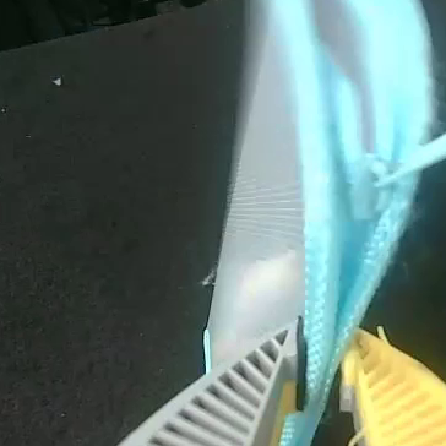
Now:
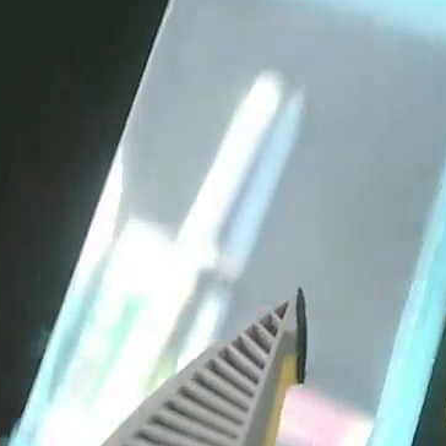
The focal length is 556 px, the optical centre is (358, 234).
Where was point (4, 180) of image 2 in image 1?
[145, 230]
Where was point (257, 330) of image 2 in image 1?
on the gripper
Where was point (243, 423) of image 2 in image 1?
on the gripper
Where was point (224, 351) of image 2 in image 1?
on the gripper
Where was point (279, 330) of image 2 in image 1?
on the gripper
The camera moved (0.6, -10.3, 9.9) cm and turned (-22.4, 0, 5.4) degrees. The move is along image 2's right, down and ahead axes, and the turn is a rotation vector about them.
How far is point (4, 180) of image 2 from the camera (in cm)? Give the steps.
Same point in image 1: (145, 230)
Lens distortion: small
With the camera's turn undone = (145, 230) rotated by (22.4, 0, -5.4) degrees = (118, 23)
Disparity in y = 23 − 180 = -157 px
Pixels from centre = 23 − 234 = -211 px
Depth = (focal length × move down − pixels from centre × move ahead) / disparity = (556 × (-10.3) − (-211) × 9.9) / (-157) = (-5726.8 − (-2088.9)) / (-157) = -3637.9 / (-157) = 23.2 cm
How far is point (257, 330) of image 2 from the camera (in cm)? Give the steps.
Same point in image 1: it moves with the camera, so can't triangulate
Depth ≈ 11.8 cm
